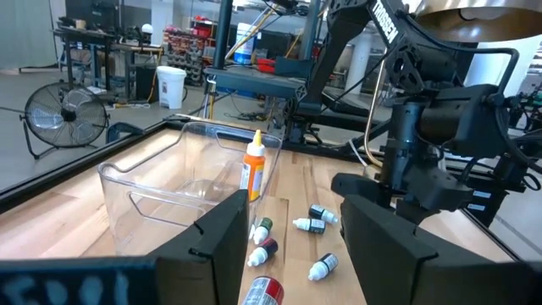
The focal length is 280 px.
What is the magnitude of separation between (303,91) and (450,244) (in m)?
0.648

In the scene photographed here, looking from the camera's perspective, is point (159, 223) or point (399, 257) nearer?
point (399, 257)

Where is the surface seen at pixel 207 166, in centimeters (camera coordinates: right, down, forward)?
(-10.3, 1.8, 43.0)

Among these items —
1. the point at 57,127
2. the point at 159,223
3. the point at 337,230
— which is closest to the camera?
the point at 159,223

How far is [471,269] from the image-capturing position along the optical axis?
4.8cm

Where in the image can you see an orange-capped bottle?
(252, 165)

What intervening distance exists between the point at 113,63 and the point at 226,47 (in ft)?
5.762

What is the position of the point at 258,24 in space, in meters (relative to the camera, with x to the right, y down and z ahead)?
(-0.042, -0.371, 0.773)

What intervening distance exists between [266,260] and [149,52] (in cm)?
215.3

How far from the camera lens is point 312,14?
2.346 feet

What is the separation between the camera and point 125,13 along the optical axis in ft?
6.757

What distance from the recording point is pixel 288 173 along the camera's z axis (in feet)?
1.512

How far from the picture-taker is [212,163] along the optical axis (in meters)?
0.444

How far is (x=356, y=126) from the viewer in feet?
2.510

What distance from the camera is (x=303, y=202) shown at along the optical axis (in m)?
0.390

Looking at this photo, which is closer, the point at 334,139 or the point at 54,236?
the point at 54,236

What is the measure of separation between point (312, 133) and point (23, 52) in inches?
151.06

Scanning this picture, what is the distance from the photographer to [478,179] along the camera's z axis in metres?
0.650
